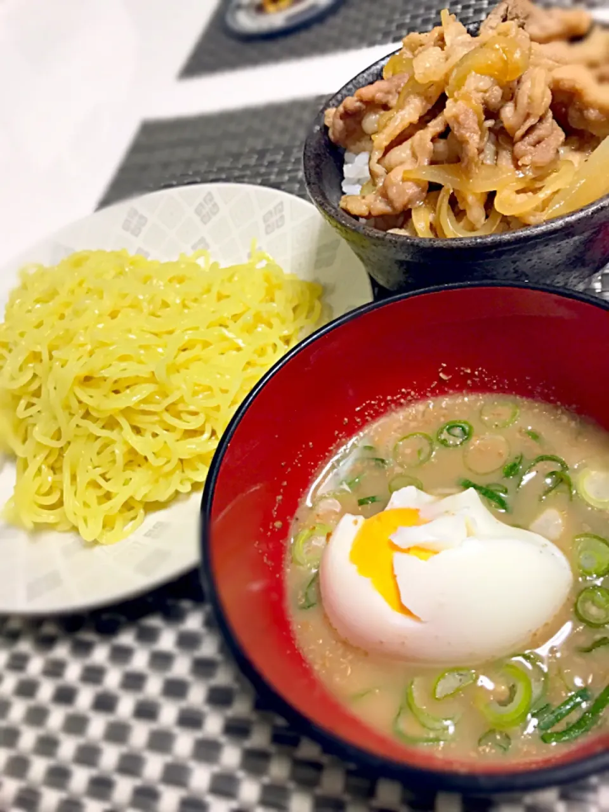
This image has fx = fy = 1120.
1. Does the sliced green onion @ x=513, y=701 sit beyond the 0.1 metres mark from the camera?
yes
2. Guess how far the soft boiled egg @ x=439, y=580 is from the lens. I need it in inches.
around 9.4 inches
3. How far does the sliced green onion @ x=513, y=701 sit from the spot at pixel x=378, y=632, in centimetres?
around 3.1 centimetres
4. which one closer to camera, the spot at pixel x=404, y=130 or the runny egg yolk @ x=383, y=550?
the runny egg yolk @ x=383, y=550
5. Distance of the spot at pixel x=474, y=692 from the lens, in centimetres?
around 23.8 centimetres
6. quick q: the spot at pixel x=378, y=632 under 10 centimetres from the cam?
no
